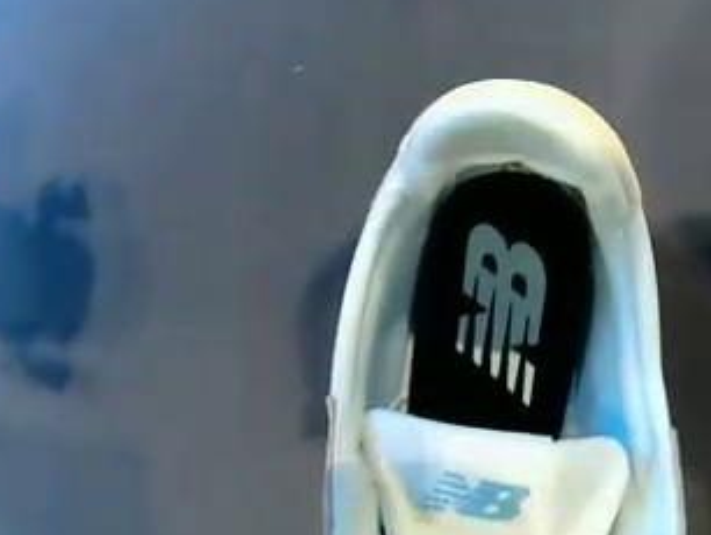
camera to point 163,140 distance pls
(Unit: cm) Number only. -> 26.1
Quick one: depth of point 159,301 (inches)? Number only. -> 9.9
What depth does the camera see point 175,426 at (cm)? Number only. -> 24.4
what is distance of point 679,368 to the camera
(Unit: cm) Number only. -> 17.3
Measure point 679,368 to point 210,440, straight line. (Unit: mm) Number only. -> 229
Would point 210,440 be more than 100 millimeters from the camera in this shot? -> Yes.
